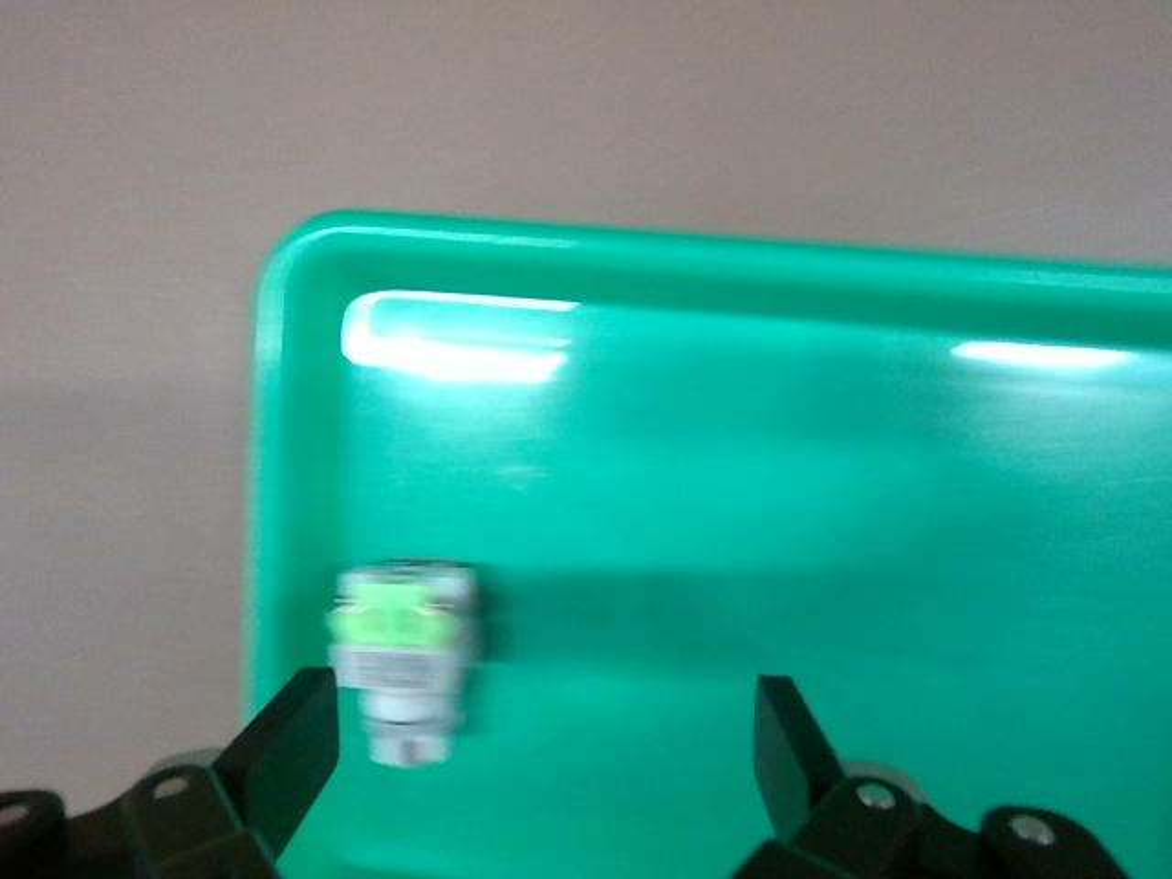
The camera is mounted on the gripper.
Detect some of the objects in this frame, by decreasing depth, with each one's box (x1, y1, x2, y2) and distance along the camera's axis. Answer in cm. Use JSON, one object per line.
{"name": "green plastic tray", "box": [247, 212, 1172, 879], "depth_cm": 23.3}
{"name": "white and green connector", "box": [328, 560, 476, 767], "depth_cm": 22.1}

